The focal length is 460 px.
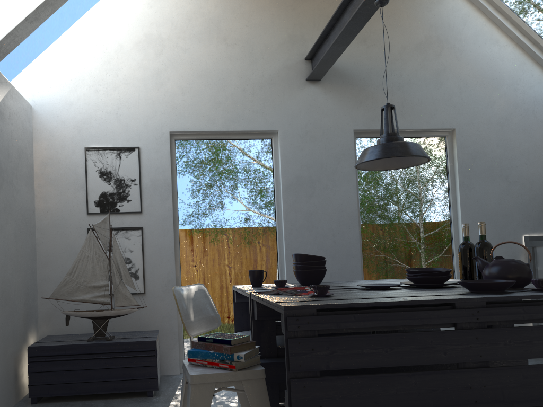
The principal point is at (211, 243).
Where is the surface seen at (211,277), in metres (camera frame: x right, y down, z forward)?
(-0.02, 0.31, 4.16)

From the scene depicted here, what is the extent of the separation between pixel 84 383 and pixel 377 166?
8.29 feet

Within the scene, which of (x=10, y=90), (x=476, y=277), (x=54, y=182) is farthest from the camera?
(x=54, y=182)

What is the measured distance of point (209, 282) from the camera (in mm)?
4161

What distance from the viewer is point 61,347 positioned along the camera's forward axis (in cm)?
332

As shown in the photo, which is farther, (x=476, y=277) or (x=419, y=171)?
(x=419, y=171)

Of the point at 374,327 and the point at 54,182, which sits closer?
the point at 374,327

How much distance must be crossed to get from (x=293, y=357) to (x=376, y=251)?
2.83 meters

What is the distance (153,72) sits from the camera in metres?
4.10

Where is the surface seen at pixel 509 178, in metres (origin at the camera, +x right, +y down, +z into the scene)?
(2.78, -0.61, 4.35)

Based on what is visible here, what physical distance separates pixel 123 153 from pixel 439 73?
119 inches

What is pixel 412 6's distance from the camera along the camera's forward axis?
434cm

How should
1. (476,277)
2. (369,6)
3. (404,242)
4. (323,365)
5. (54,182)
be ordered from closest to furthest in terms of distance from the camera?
(323,365), (476,277), (369,6), (54,182), (404,242)

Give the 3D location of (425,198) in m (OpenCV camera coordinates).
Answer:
(1.99, -0.41, 4.35)

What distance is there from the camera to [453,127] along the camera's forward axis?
170 inches

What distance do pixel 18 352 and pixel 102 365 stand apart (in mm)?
639

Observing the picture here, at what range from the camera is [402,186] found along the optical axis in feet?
14.2

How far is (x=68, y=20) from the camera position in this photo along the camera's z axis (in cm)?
1155

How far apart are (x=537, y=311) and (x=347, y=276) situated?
91.9 inches

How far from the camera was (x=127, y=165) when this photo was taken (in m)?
4.04

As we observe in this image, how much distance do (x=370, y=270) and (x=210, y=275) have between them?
148cm

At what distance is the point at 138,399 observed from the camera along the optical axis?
3329 millimetres

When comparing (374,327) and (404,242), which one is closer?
(374,327)
